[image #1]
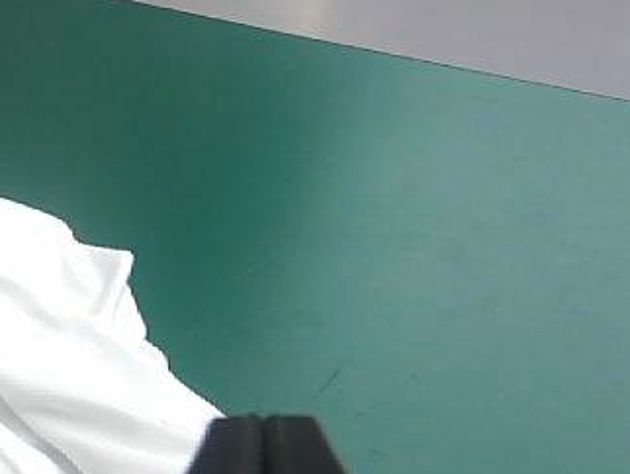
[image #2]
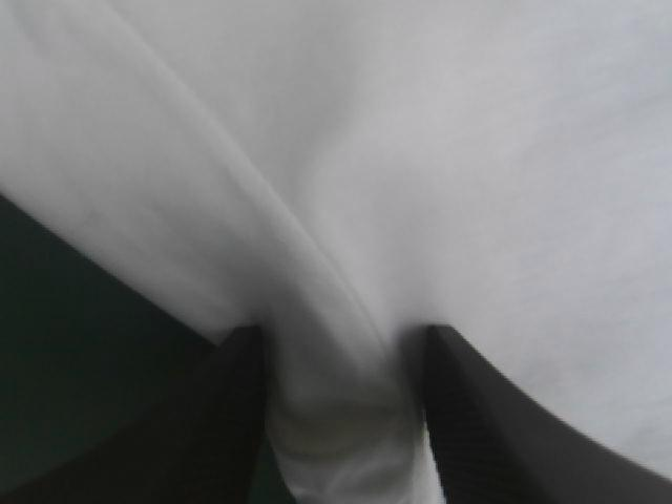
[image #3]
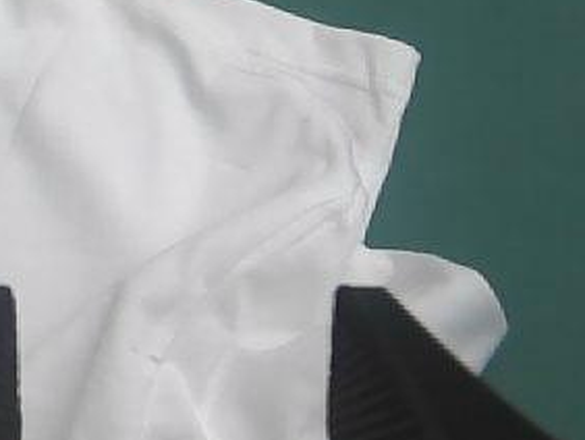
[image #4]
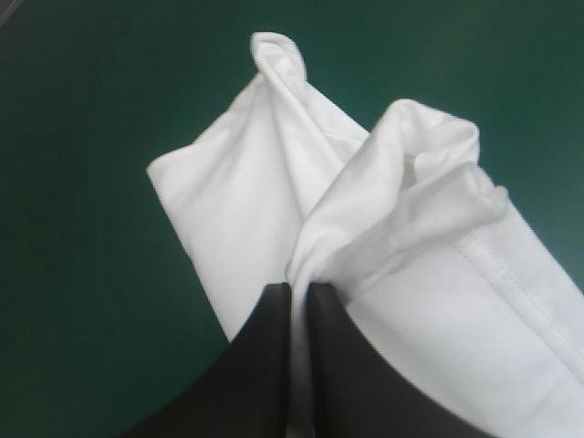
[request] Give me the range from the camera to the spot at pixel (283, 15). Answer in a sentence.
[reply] I'd say 367 mm.
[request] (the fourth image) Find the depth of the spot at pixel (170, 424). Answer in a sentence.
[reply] I'd estimate 61 mm.
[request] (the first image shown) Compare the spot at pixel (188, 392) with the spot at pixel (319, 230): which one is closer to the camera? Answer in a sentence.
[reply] Pretty sure it's the spot at pixel (188, 392).
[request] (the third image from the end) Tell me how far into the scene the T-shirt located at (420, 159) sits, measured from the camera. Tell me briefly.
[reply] Approximately 116 mm.
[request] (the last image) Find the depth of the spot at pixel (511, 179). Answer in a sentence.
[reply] It's roughly 259 mm from the lens.
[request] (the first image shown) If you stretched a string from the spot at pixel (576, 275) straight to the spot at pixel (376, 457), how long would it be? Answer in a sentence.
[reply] It's about 194 mm.
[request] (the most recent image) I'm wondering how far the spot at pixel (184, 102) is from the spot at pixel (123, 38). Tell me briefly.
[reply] Close to 115 mm.
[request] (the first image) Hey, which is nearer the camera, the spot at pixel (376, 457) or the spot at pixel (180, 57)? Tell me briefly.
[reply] Closer: the spot at pixel (376, 457)
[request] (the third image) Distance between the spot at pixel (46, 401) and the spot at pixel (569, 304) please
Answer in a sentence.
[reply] It's about 181 mm.
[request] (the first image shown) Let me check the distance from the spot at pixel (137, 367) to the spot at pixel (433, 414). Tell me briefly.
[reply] Just about 129 mm.
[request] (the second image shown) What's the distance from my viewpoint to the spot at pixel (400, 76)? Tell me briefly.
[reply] 113 mm or so.
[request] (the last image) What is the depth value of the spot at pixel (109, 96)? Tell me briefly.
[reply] Estimated at 412 mm.
